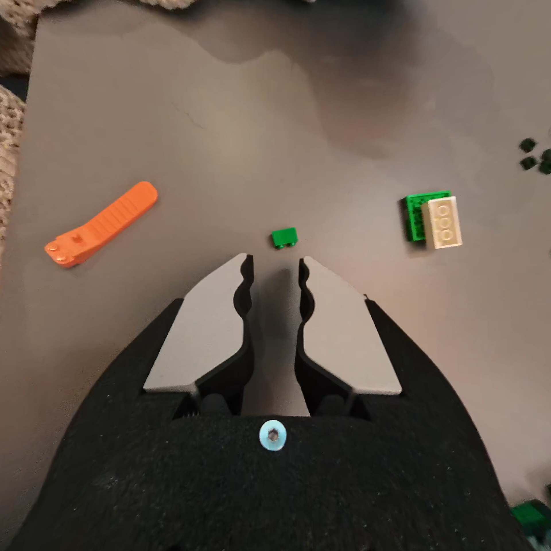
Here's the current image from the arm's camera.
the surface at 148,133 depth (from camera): 15.8 cm.
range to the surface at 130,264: 15.2 cm.
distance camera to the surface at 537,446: 16.5 cm.
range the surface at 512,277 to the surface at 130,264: 27.2 cm.
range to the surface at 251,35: 16.6 cm.
